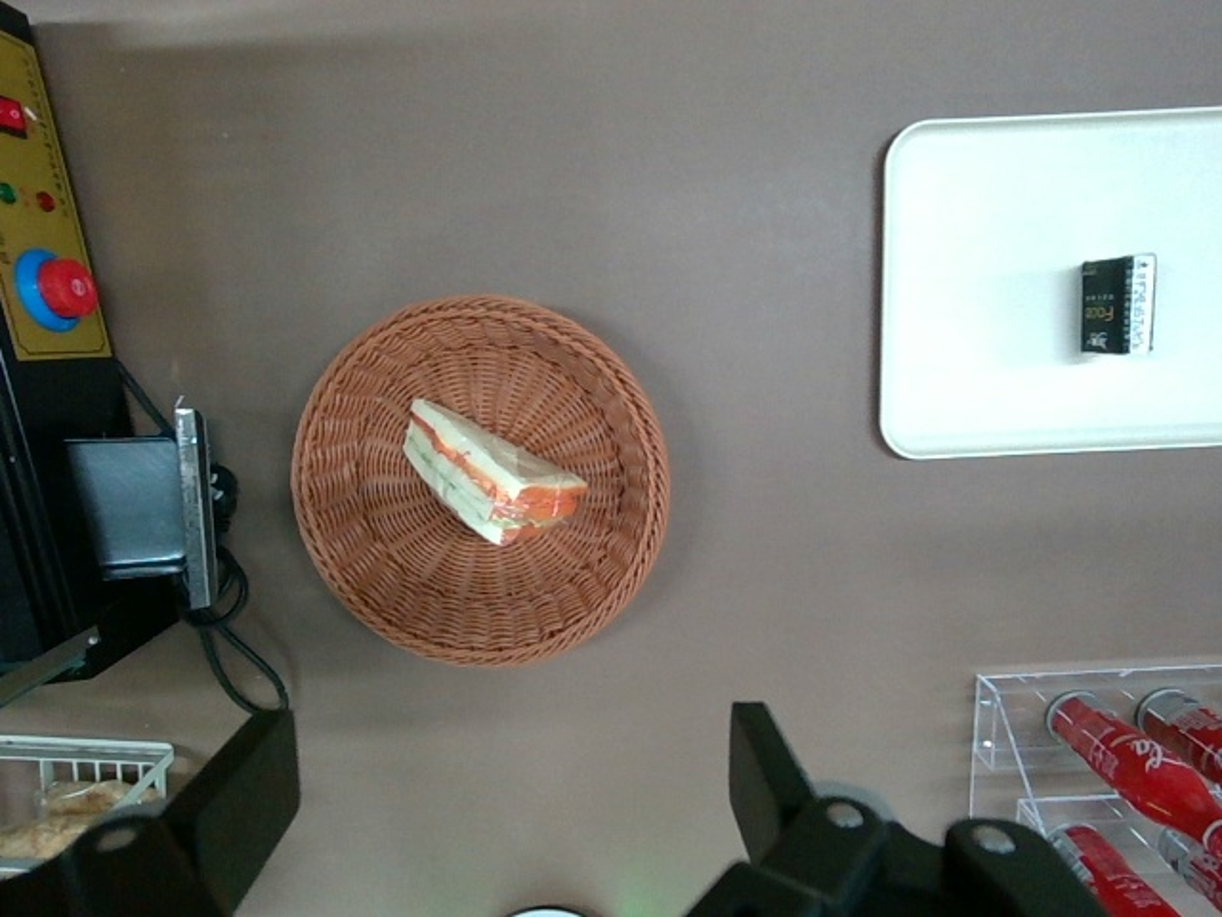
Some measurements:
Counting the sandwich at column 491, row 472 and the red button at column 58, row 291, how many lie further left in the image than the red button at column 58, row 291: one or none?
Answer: none
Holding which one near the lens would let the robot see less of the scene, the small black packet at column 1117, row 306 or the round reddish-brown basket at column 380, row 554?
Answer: the round reddish-brown basket
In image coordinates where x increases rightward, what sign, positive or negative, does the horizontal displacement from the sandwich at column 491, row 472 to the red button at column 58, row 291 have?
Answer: negative
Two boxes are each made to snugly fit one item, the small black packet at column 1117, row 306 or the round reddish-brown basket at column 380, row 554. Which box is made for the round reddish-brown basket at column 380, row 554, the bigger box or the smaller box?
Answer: the bigger box
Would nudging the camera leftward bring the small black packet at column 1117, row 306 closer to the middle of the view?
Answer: no
